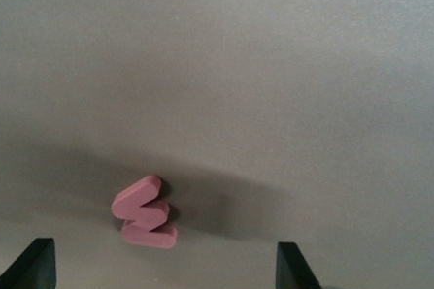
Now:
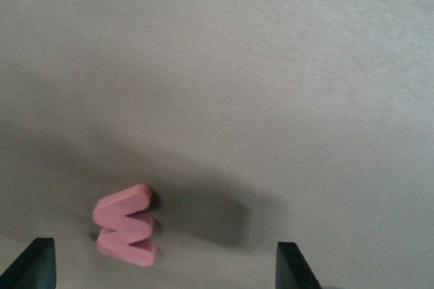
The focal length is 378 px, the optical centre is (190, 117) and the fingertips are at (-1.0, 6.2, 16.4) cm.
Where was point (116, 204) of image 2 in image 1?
[131, 196]
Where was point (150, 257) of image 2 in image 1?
[171, 240]
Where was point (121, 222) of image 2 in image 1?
[138, 212]
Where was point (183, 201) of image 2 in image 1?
[193, 188]
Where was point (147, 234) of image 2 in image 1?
[163, 220]
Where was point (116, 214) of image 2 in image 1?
[132, 206]
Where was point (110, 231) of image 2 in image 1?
[130, 221]
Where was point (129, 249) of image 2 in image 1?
[150, 234]
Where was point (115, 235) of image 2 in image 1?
[134, 224]
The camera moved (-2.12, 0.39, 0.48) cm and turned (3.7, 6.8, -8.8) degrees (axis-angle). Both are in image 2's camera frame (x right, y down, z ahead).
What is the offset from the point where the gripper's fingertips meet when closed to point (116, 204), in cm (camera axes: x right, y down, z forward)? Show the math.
Same point in image 1: (131, 196)
Lens distortion: small
With the camera's turn undone = (131, 196) rotated by (-3.7, -6.8, 8.8) degrees = (69, 210)
Parallax in x = 69 - 116 = -47 px
Pixels from centre = 69 - 190 = -121 px
Depth = (focal length × move right - pixels from centre × move ahead) / parallax = (378 × (-2.12) - (-121) × 0.48) / (-47) = (-801.36 - (-58.08)) / (-47) = -743.28 / (-47) = 15.8 cm
Right of the camera = (x - centre x) × depth / focal length = (116 - 190) × 15.8 / 378 = -3.1 cm
Down from the camera = (y - centre y) × depth / focal length = (204 - 117) × 15.8 / 378 = 3.6 cm
From the fingertips = (right, down, depth) - fingertips = (-3.1, 3.6, 15.8) - (-1.0, 6.2, 16.4) = (-2.1, -2.6, -0.6) cm
Is that point where the fingertips would close? no
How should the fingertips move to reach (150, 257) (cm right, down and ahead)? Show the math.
Same point in image 1: (171, 240)
Lens distortion: small
With the camera's turn undone = (171, 240) rotated by (-3.7, -6.8, 8.8) degrees = (103, 262)
Parallax in x = 103 - 150 = -47 px
Pixels from centre = 103 - 190 = -87 px
Depth = (focal length × move right - pixels from centre × move ahead) / parallax = (378 × (-2.12) - (-87) × 0.48) / (-47) = (-801.36 - (-41.76)) / (-47) = -759.6 / (-47) = 16.2 cm
Right of the camera = (x - centre x) × depth / focal length = (150 - 190) × 16.2 / 378 = -1.7 cm
Down from the camera = (y - centre y) × depth / focal length = (257 - 117) × 16.2 / 378 = 6.0 cm
From the fingertips = (right, down, depth) - fingertips = (-1.7, 6.0, 16.2) - (-1.0, 6.2, 16.4) = (-0.7, -0.2, -0.2) cm
Is that point where the fingertips would close? yes
